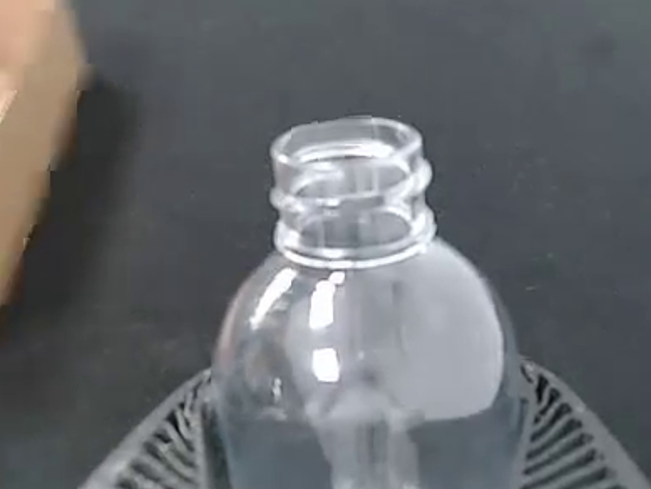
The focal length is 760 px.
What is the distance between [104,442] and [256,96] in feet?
0.544

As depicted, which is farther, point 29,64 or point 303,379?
point 29,64

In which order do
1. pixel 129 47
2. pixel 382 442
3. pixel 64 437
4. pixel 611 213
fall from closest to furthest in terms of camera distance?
pixel 382 442
pixel 64 437
pixel 611 213
pixel 129 47

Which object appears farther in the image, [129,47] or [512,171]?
[129,47]

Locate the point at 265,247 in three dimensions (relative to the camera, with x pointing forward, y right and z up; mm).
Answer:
(286, -22, -1)

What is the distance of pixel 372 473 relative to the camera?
10.2 cm

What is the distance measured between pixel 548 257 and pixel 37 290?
185 millimetres

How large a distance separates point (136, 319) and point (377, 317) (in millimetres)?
182

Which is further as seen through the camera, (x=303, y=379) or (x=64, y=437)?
(x=64, y=437)

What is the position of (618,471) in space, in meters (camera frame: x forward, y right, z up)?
(0.093, 0.037, -0.029)

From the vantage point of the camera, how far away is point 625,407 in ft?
0.802

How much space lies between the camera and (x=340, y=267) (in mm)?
100

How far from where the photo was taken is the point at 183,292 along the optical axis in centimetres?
27.3

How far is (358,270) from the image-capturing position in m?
0.100

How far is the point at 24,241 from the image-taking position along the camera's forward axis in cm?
29.0

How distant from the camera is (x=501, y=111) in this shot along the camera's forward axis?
1.098 feet

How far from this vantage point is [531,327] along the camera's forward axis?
263 mm

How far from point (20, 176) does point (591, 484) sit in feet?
0.834

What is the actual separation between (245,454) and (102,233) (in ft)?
0.654

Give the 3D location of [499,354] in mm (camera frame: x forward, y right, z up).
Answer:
(107, 25, -16)

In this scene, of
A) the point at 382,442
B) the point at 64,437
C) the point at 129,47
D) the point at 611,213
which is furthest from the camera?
the point at 129,47

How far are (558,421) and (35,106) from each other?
0.260m

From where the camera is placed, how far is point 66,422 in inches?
9.56
